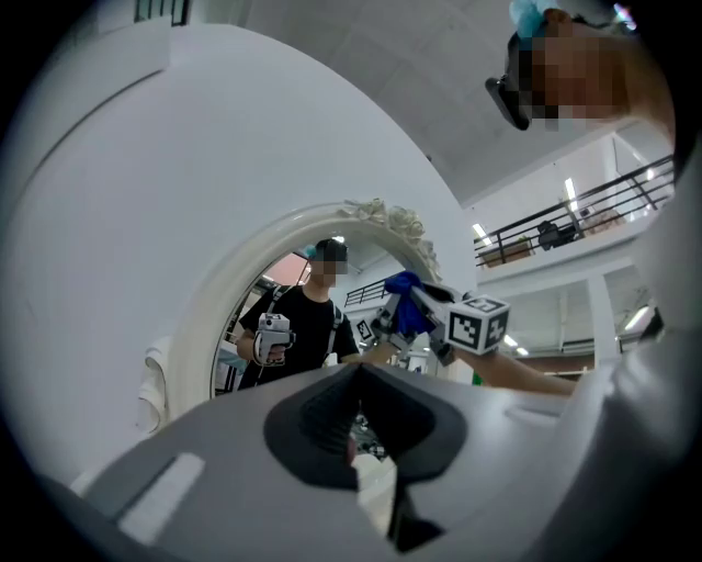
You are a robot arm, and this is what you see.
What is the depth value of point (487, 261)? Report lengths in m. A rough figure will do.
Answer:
About 2.5 meters.
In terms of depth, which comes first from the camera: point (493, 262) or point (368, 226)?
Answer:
Point (368, 226).
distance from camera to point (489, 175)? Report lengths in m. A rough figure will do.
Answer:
About 2.5 meters.
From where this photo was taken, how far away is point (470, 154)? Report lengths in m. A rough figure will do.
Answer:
About 2.7 meters.
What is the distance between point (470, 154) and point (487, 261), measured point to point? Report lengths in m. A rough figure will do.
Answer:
About 2.5 meters.
